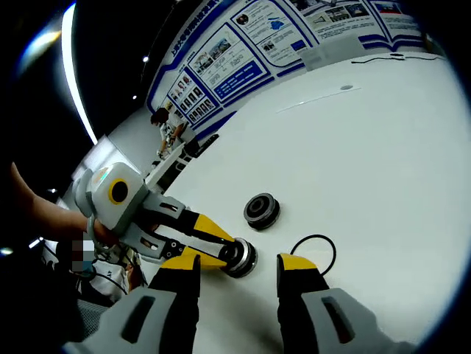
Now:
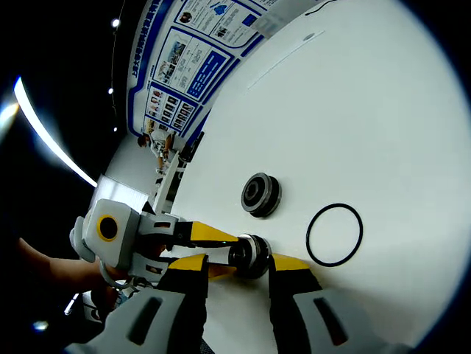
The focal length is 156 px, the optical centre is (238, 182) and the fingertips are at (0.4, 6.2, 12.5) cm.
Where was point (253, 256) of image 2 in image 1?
[243, 258]
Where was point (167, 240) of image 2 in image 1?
[168, 221]
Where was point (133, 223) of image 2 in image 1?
[140, 196]
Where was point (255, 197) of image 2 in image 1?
[258, 211]
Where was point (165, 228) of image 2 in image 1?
[170, 210]
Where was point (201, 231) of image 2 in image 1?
[205, 224]
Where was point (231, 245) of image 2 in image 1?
[226, 244]
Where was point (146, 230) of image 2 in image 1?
[151, 206]
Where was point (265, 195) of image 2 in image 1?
[267, 212]
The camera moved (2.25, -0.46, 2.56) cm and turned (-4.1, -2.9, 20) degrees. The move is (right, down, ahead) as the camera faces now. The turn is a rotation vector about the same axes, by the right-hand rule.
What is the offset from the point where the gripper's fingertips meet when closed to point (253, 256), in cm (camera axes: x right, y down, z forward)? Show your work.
Same point in image 1: (243, 258)
Lens distortion: too large to triangulate
Estimated depth ≈ 11.6 cm
Right of the camera ≈ 1.3 cm
Down from the camera ≈ 6.0 cm
From the fingertips = (right, down, depth) - fingertips = (1.3, 6.0, 11.6) - (0.4, 6.2, 12.5) = (0.9, -0.2, -0.9) cm
Between the fingers? yes
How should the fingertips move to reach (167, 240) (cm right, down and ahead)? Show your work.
Same point in image 1: (168, 221)
Lens distortion: too large to triangulate
Estimated depth ≈ 14.8 cm
Right of the camera ≈ -7.7 cm
Down from the camera ≈ 6.3 cm
From the fingertips = (right, down, depth) - fingertips = (-7.7, 6.3, 14.8) - (0.4, 6.2, 12.5) = (-8.1, 0.1, 2.3) cm
Between the fingers? no
